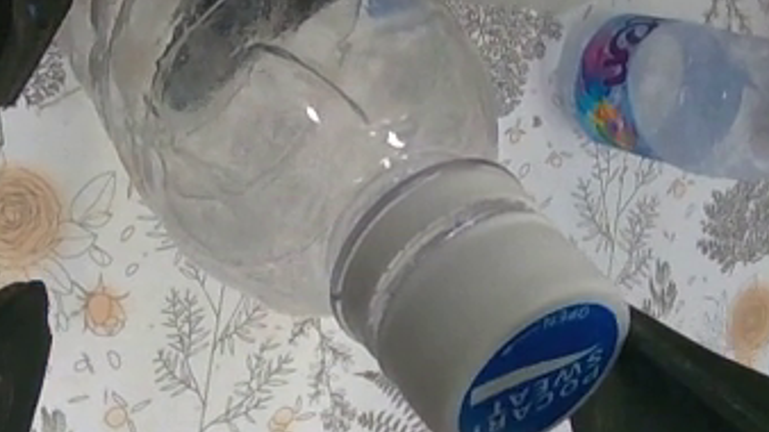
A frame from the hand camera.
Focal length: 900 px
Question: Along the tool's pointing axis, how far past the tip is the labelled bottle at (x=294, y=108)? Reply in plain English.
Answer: 0.7 cm ahead.

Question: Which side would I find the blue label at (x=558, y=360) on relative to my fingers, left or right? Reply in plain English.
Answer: Looks like right.

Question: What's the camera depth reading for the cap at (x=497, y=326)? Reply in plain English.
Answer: It's roughly 10.2 cm from the lens.

